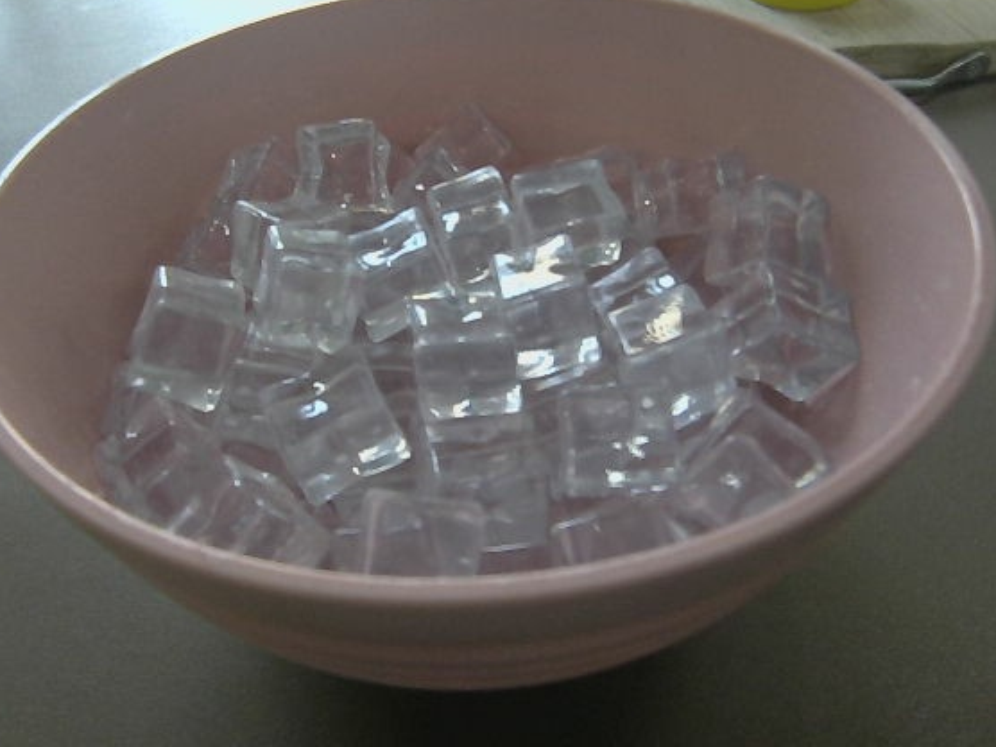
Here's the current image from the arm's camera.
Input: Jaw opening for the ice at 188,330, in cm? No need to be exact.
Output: 2
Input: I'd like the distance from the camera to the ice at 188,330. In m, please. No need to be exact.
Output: 0.19
